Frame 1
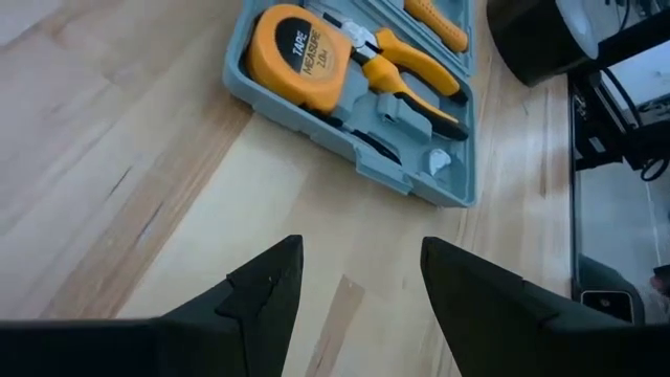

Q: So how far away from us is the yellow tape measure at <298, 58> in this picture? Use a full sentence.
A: The yellow tape measure at <298, 58> sits 18.8 centimetres from the camera.
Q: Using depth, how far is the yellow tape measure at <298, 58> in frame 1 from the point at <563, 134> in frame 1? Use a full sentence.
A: Between the yellow tape measure at <298, 58> in frame 1 and the point at <563, 134> in frame 1, the distance is 47.5 centimetres.
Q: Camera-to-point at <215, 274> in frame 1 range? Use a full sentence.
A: In camera coordinates, the point at <215, 274> in frame 1 has a depth of 16.0 centimetres.
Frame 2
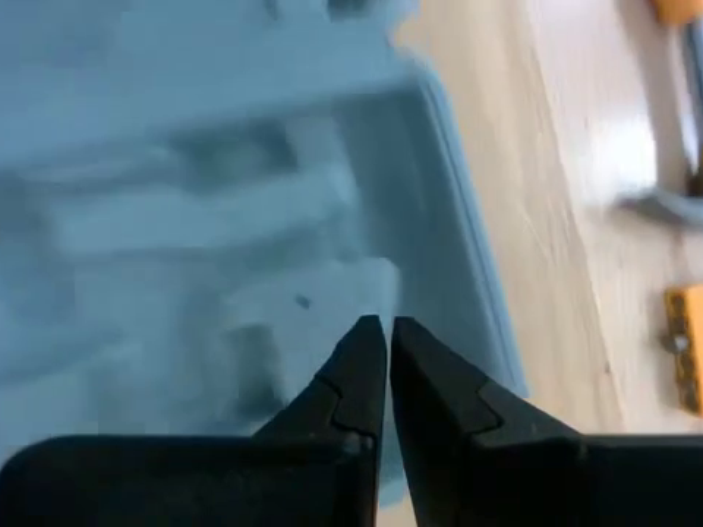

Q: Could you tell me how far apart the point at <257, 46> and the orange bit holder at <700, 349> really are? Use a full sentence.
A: The Euclidean distance from the point at <257, 46> to the orange bit holder at <700, 349> measures 18.8 centimetres.
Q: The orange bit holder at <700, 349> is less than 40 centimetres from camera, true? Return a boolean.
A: True
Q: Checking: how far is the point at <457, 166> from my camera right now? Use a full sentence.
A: Judging by eye, the point at <457, 166> is 14.1 centimetres from the camera.
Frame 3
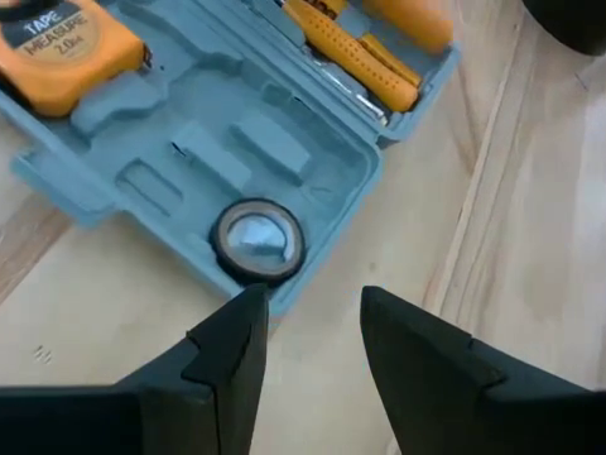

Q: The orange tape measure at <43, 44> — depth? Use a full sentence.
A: From the viewpoint of this photo, the orange tape measure at <43, 44> is 17.7 centimetres away.
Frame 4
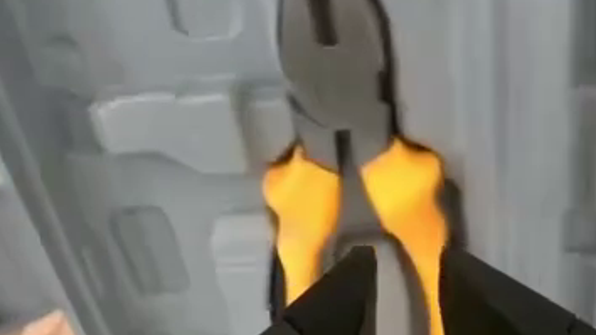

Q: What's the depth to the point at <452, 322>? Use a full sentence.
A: The picture puts the point at <452, 322> at a depth of 9.4 centimetres.
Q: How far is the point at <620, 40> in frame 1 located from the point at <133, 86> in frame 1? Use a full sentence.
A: Measured in 3D, the distance from the point at <620, 40> in frame 1 to the point at <133, 86> in frame 1 is 65.9 centimetres.
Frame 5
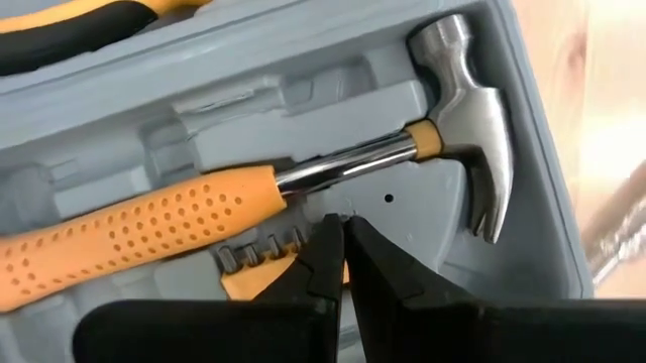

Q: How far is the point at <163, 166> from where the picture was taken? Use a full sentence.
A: Along the camera's viewing axis, the point at <163, 166> is 12.9 centimetres out.
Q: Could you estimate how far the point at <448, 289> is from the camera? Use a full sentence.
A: Looking through the camera, the point at <448, 289> is about 6.2 centimetres away.
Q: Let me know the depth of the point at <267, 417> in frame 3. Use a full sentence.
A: In camera coordinates, the point at <267, 417> in frame 3 has a depth of 18.4 centimetres.
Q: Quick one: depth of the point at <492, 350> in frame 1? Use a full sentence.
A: From the lens, the point at <492, 350> in frame 1 is about 6.9 centimetres away.
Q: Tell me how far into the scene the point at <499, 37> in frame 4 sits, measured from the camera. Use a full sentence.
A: Looking through the camera, the point at <499, 37> in frame 4 is about 12.2 centimetres away.
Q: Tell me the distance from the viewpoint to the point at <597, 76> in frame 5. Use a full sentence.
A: Seen from the camera, the point at <597, 76> in frame 5 lies at a depth of 13.0 centimetres.
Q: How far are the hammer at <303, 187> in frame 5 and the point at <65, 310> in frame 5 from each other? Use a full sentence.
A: The point at <65, 310> in frame 5 lies at a distance from the hammer at <303, 187> in frame 5 of about 10.6 centimetres.
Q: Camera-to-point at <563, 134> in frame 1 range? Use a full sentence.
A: The camera sees the point at <563, 134> in frame 1 at a depth of 50.0 centimetres.
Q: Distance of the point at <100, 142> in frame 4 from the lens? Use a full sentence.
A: Along the camera's viewing axis, the point at <100, 142> in frame 4 is 15.7 centimetres out.
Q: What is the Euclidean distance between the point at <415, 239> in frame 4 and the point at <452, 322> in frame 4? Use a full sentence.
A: As the crow flies, the point at <415, 239> in frame 4 to the point at <452, 322> in frame 4 is 4.6 centimetres.
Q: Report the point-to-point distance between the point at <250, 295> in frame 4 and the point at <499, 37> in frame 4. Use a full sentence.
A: The point at <250, 295> in frame 4 and the point at <499, 37> in frame 4 sit about 9.9 centimetres from each other.
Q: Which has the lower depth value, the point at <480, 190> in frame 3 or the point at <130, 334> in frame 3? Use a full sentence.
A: Of the point at <480, 190> in frame 3 and the point at <130, 334> in frame 3, the camera is closer to the point at <130, 334> in frame 3.
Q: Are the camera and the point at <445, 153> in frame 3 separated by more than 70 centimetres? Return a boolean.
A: False
